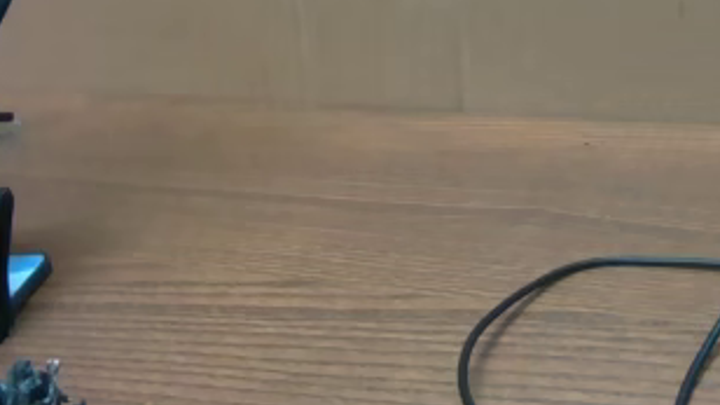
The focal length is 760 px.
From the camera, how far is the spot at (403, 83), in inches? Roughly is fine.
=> The depth is 26 in.
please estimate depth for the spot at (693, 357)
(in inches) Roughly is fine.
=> The camera is 14 in from the spot at (693, 357).
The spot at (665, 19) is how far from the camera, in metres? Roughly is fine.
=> Close to 0.55 m.
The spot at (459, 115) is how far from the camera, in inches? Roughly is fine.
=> Roughly 25 in from the viewpoint.
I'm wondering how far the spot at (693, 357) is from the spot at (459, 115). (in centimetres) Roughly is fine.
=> It comes to 33 cm.
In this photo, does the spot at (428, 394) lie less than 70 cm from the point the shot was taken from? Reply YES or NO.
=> YES
